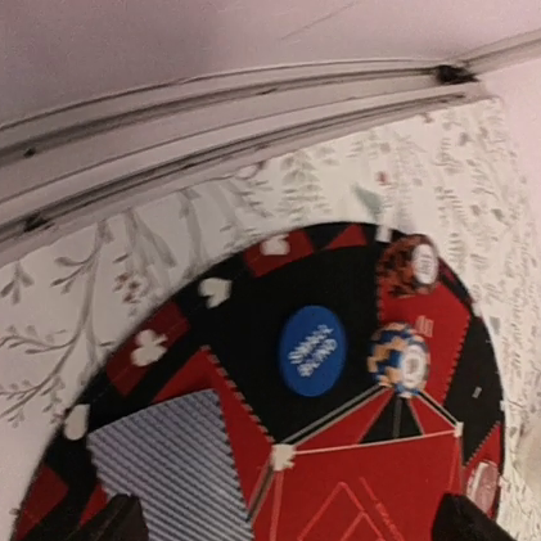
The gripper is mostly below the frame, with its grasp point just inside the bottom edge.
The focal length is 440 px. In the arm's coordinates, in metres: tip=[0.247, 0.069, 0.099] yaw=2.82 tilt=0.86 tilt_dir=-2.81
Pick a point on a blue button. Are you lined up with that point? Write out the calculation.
Blue button: at (312, 338)
Going straight down, the gripper lands at: (133, 433)
Offset right in the picture ≈ 0.100 m
Offset up in the picture ≈ 0.034 m
Picture right, in the arm's axes = (cos(yaw), sin(yaw)) = (cos(2.82), sin(2.82)) = (-0.949, 0.316)
Picture up, in the arm's axes = (-sin(yaw), cos(yaw)) = (-0.316, -0.949)
Move = offset right * picture right + offset up * picture up = 0.100 * (-0.949, 0.316) + 0.034 * (-0.316, -0.949) = (-0.106, -0.001) m
New position = tip + move = (0.247, 0.069) + (-0.106, -0.001) = (0.141, 0.068) m
Length of the move = sqrt((-0.106)^2 + (-0.001)^2) = 0.106 m
Lined up (within 0.02 m)? 0.106 >= 0.02, so no
